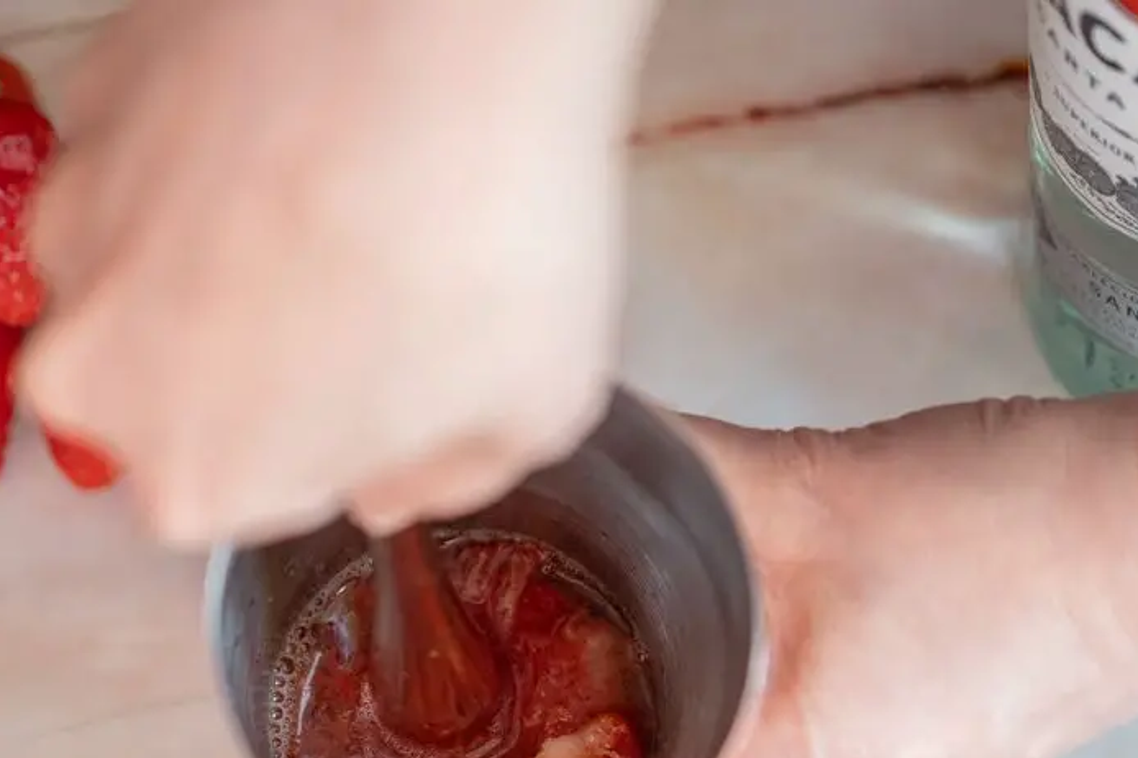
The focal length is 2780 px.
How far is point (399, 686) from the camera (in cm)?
47.5
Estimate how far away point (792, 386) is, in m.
0.554
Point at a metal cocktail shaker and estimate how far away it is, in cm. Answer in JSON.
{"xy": [628, 558], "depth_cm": 46.5}
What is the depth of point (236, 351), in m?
0.347
